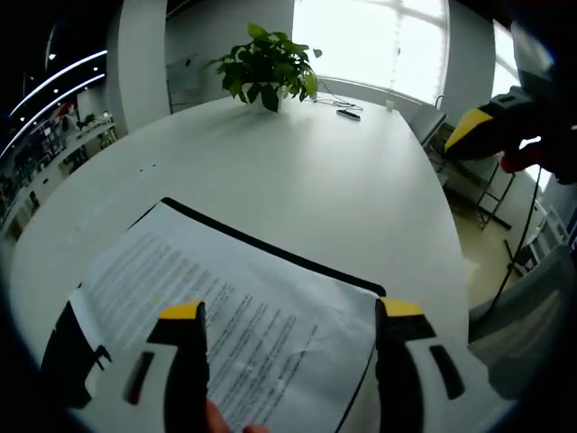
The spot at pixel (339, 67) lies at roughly 63 inches from the camera.
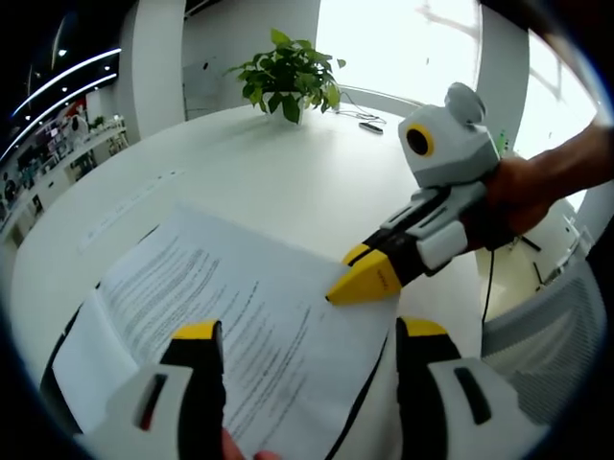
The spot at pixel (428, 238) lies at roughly 4 inches from the camera.
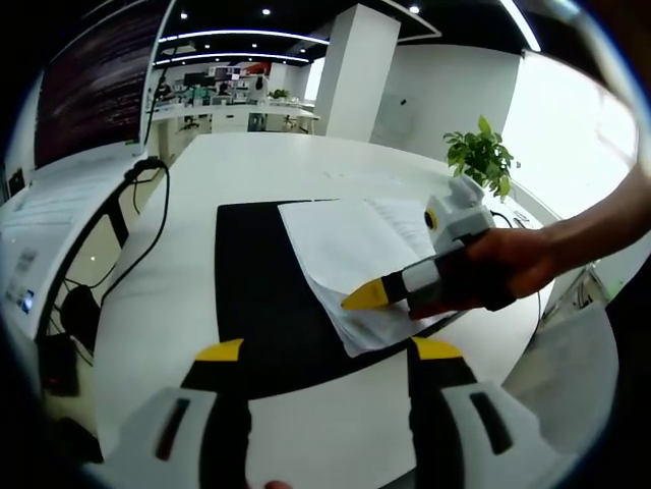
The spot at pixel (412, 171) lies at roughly 33 inches from the camera.
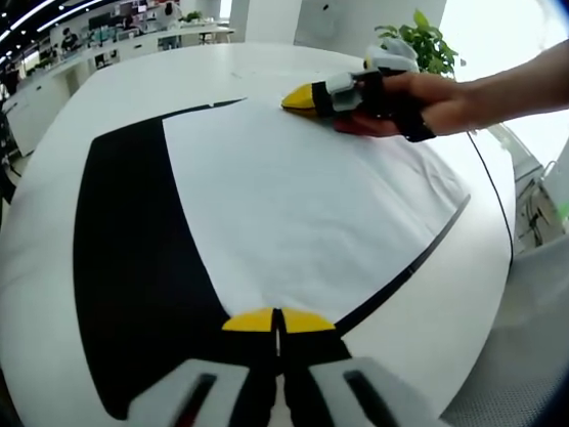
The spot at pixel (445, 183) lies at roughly 9 inches from the camera.
